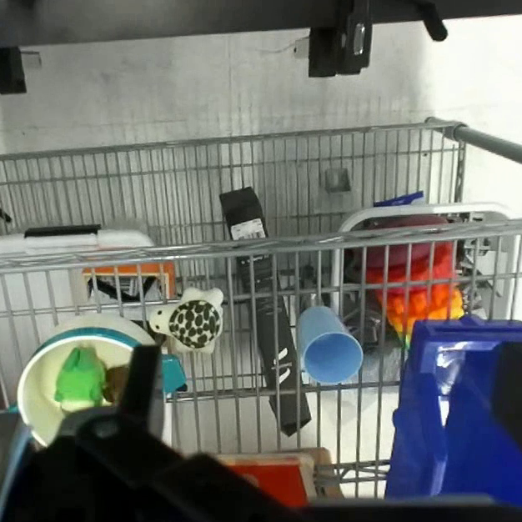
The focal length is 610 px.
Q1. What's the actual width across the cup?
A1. 50 mm

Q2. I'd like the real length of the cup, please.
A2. 76 mm

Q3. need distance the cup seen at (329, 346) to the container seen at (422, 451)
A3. 114 mm

